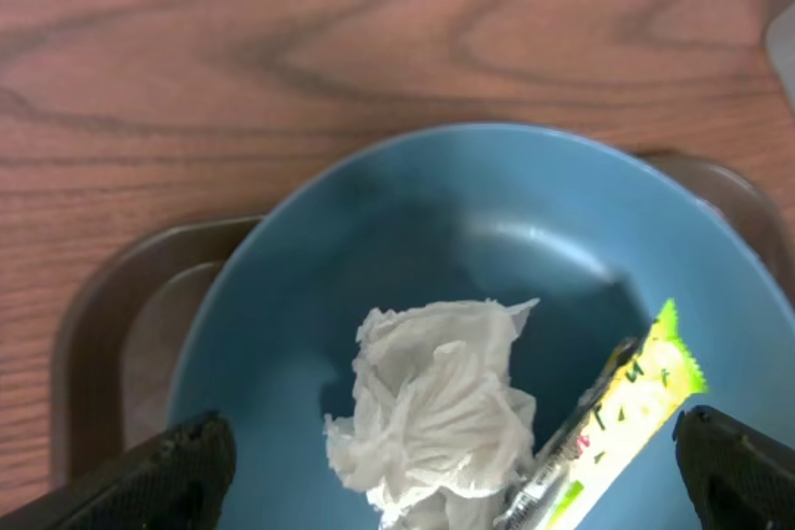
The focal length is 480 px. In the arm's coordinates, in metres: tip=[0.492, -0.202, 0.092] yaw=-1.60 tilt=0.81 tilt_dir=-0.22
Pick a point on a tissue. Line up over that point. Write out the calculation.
Tissue: pixel (430, 448)
Where the gripper would land: (420, 433)
Offset right in the image ≈ 0.003 m
Offset up in the image ≈ -0.003 m
Image right, in the arm's axes = (cos(yaw), sin(yaw)) = (cos(-1.60), sin(-1.60)) = (-0.029, -1.000)
Image up, in the arm's axes = (-sin(yaw), cos(yaw)) = (1.000, -0.029)
Move = offset right × image right + offset up × image up = 0.003 × (-0.029, -1.000) + (-0.003) × (1.000, -0.029) = (-0.003, -0.003) m
Goal = tip + move = (0.492, -0.202) + (-0.003, -0.003) = (0.489, -0.205) m
Length of the move = √((-0.003)² + (-0.003)²) = 0.004 m
Lined up to begin with (within 0.02 m)? 0.004 < 0.02, so yes
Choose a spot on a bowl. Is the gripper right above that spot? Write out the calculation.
Bowl: pixel (505, 212)
Where the gripper would land: (420, 433)
Offset right in the image ≈ 0.034 m
Offset up in the image ≈ 0.083 m
Image right, in the arm's axes = (cos(yaw), sin(yaw)) = (cos(-1.60), sin(-1.60)) = (-0.029, -1.000)
Image up, in the arm's axes = (-sin(yaw), cos(yaw)) = (1.000, -0.029)
Move = offset right × image right + offset up × image up = 0.034 × (-0.029, -1.000) + 0.083 × (1.000, -0.029) = (0.082, -0.036) m
Goal = tip + move = (0.492, -0.202) + (0.082, -0.036) = (0.574, -0.238) m
Length of the move = √(0.082² + (-0.036)²) = 0.090 m
Lined up (within 0.02 m)? 0.090 ≥ 0.02, so no
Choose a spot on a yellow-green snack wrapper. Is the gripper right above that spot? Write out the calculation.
Yellow-green snack wrapper: pixel (630, 404)
Where the gripper would land: (420, 433)
Offset right in the image ≈ 0.080 m
Offset up in the image ≈ 0.011 m
Image right, in the arm's axes = (cos(yaw), sin(yaw)) = (cos(-1.60), sin(-1.60)) = (-0.029, -1.000)
Image up, in the arm's axes = (-sin(yaw), cos(yaw)) = (1.000, -0.029)
Move = offset right × image right + offset up × image up = 0.080 × (-0.029, -1.000) + 0.011 × (1.000, -0.029) = (0.009, -0.080) m
Goal = tip + move = (0.492, -0.202) + (0.009, -0.080) = (0.501, -0.282) m
Length of the move = √(0.009² + (-0.080)²) = 0.081 m
Lined up (within 0.02 m)? 0.081 ≥ 0.02, so no
